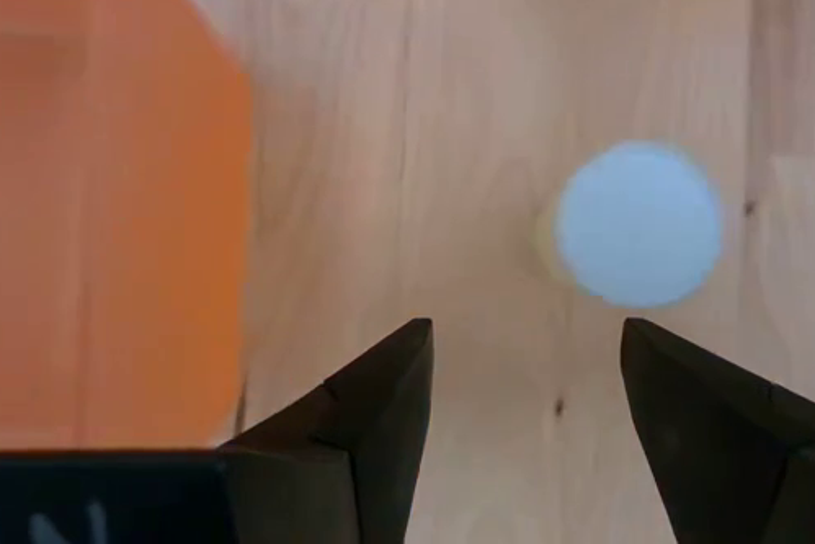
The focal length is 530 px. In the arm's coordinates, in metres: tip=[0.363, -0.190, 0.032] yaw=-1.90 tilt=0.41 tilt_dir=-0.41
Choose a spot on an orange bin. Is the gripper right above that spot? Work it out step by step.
Orange bin: pixel (100, 97)
Spot straight below the gripper: (509, 332)
Offset right in the image ≈ -0.113 m
Offset up in the image ≈ 0.066 m
Image right, in the arm's axes = (cos(yaw), sin(yaw)) = (cos(-1.90), sin(-1.90)) = (-0.323, -0.946)
Image up, in the arm's axes = (-sin(yaw), cos(yaw)) = (0.946, -0.323)
Move = offset right · image right + offset up · image up = -0.113 · (-0.323, -0.946) + 0.066 · (0.946, -0.323) = (0.099, 0.086) m
Target = tip + move = (0.363, -0.190) + (0.099, 0.086) = (0.462, -0.104) m
Distance to move = √(0.099² + 0.086²) = 0.131 m
Lined up (within 0.02 m)? 0.131 ≥ 0.02, so no
